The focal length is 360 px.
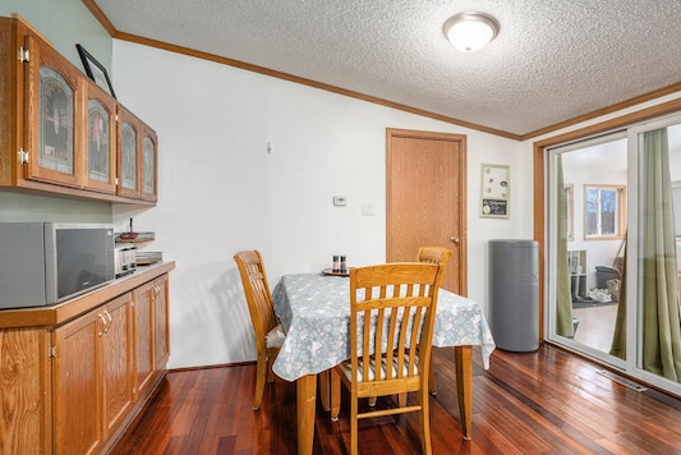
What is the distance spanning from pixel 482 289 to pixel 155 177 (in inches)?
124

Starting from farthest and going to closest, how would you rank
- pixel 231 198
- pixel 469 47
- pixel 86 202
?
pixel 231 198
pixel 86 202
pixel 469 47

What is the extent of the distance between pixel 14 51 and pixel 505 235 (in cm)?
376

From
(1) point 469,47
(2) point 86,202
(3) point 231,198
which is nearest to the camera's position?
(1) point 469,47

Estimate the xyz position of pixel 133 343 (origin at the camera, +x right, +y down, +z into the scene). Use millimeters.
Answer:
(-1166, 656, 2125)

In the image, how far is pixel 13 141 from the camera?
1372 mm

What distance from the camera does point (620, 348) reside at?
9.02 feet

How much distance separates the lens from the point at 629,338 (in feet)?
8.56

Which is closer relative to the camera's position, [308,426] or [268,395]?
[308,426]

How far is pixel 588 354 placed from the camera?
2.98 meters

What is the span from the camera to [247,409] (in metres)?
2.34

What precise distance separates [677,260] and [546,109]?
58.7 inches

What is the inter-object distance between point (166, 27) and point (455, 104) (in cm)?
236

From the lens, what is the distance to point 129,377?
2073mm

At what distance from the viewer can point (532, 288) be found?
10.5ft

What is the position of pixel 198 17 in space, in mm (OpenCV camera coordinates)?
(-949, -1421, 2486)

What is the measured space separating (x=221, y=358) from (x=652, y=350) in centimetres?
334

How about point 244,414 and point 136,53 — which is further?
point 136,53

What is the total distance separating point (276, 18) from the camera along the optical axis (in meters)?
2.32

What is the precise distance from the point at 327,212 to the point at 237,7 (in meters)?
1.68

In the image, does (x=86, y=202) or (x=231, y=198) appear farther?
(x=231, y=198)

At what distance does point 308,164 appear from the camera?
3.23m

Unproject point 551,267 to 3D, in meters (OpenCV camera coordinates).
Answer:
(2.14, 0.41, 3.48)
